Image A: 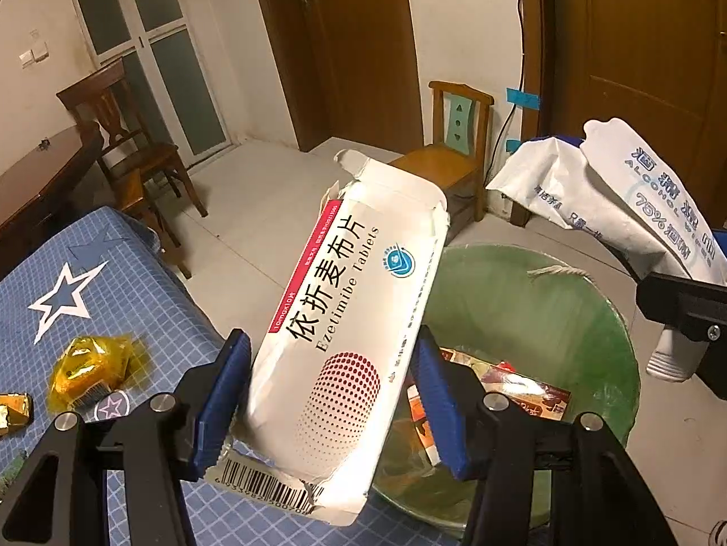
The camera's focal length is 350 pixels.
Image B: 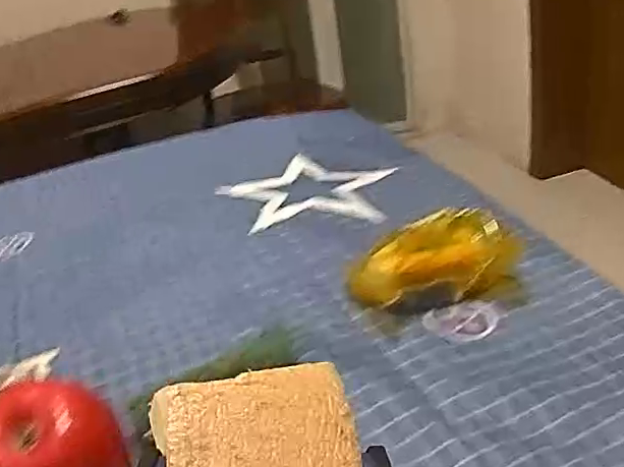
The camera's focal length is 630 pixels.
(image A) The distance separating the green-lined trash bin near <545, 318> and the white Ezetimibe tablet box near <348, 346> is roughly 25.5 cm.
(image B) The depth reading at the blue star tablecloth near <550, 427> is 28.4 cm.
